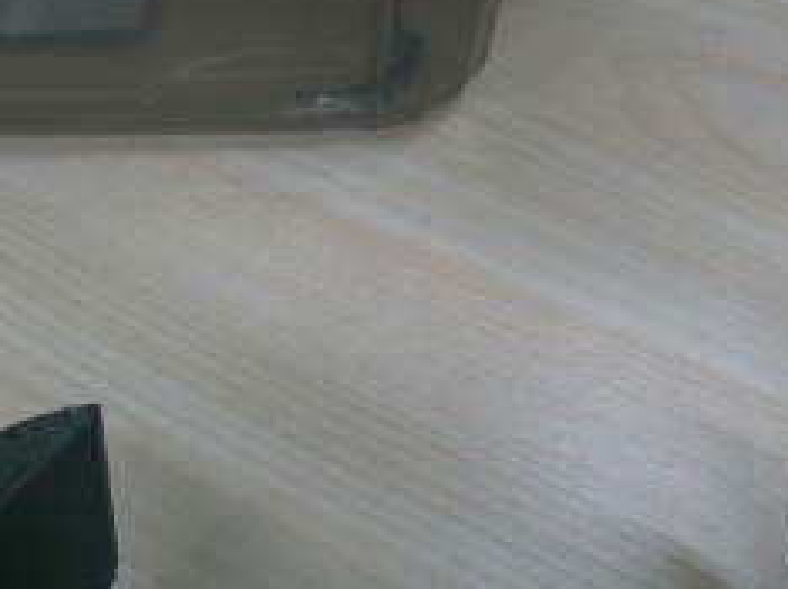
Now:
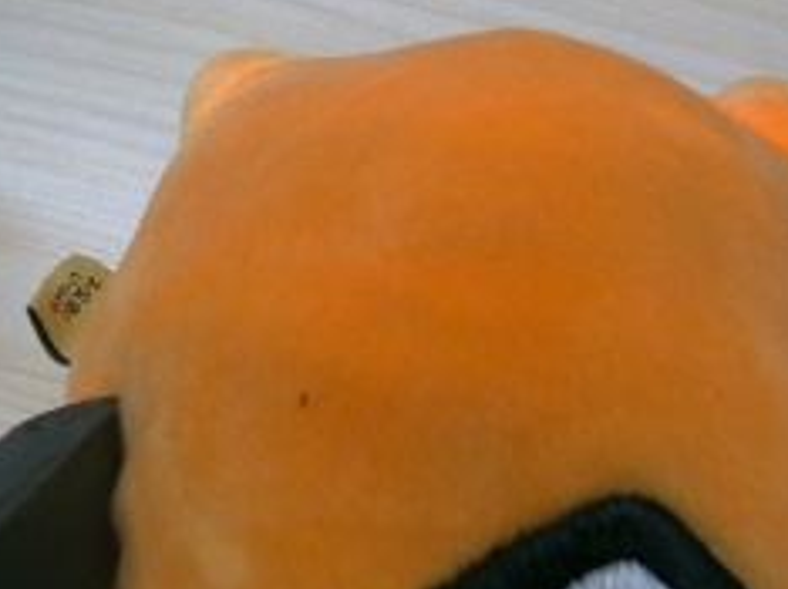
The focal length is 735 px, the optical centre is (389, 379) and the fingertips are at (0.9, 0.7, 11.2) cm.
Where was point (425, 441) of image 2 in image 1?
out of view
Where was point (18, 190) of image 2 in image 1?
[774, 41]
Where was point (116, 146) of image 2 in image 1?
out of view
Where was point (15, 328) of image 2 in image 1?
out of view
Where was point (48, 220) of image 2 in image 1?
out of view
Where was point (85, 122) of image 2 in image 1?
out of view
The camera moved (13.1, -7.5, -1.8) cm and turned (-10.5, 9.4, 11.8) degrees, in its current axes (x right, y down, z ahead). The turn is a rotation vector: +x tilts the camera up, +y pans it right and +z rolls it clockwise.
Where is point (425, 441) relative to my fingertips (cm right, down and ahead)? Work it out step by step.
In image 1: out of view, so can't triangulate
Depth by eye ≈ 6.2 cm
Right of the camera = (x − centre x) × depth ÷ focal length = (425 − 389) × 6.2 ÷ 735 = 0.3 cm
Down from the camera = (y − centre y) × depth ÷ focal length = (441 − 379) × 6.2 ÷ 735 = 0.5 cm
From the fingertips = (right, down, depth) − fingertips = (0.3, 0.5, 6.2) − (0.9, 0.7, 11.2) = (-0.6, -0.2, -5.0) cm
Would the fingertips close on that exact spot? maybe
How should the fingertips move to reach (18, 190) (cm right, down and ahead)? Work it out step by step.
In image 1: (774, 41)
Lens distortion: small
With the camera's turn undone = (774, 41) rotated by (10.5, -9.4, -11.8) degrees = (574, -175)
Shift in x = 574 − 18 = 556 px
Pixels from centre = 574 − 389 = 185 px
Depth = (focal length × move right − pixels from centre × move ahead) ÷ shift = (735 × 13.1 − 185 × (-1.8)) ÷ 556 = (9628.5 − (-333)) ÷ 556 = 9961.5 ÷ 556 = 17.9 cm
Right of the camera = (x − centre x) × depth ÷ focal length = (18 − 389) × 17.9 ÷ 735 = -9.0 cm
Down from the camera = (y − centre y) × depth ÷ focal length = (190 − 379) × 17.9 ÷ 735 = -4.6 cm
From the fingertips = (right, down, depth) − fingertips = (-9.0, -4.6, 17.9) − (0.9, 0.7, 11.2) = (-9.9, -5.3, 6.7) cm
Would the fingertips close on that exact spot? no
